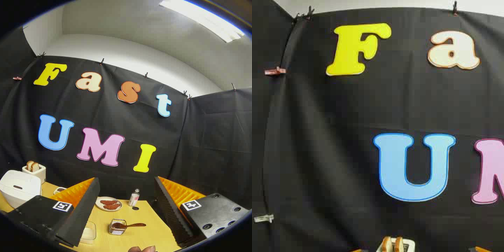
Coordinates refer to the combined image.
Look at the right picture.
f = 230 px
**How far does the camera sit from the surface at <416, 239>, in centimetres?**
79.6

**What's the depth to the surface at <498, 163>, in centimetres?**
79.2

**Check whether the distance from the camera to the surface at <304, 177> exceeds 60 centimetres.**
Yes.

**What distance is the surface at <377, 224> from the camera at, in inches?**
33.1

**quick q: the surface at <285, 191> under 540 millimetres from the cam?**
No.

